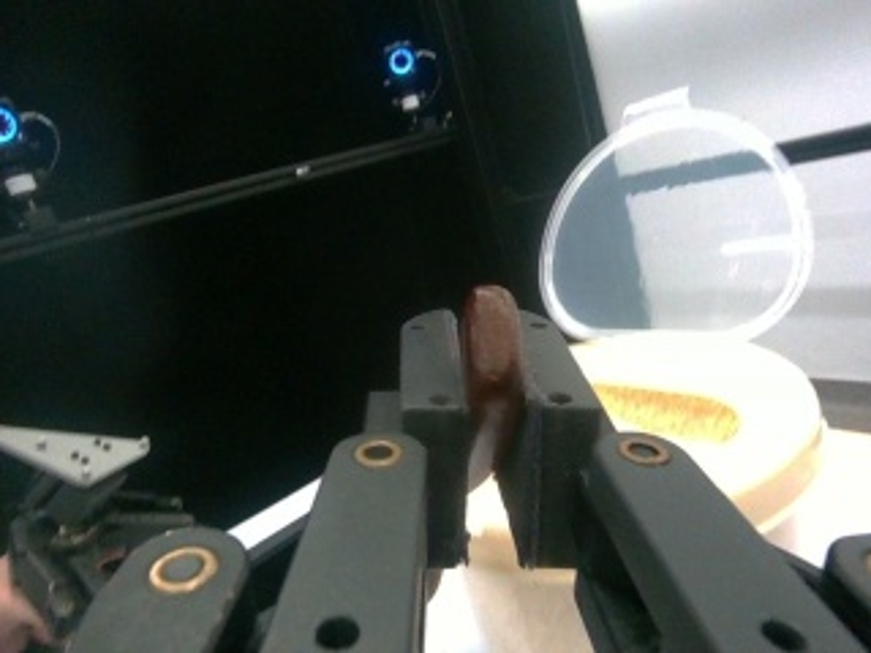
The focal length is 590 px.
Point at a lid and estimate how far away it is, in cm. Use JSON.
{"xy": [676, 240], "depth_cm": 32.7}
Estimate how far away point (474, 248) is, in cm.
166.3
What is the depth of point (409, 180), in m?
1.512
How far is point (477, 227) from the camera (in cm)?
165.2
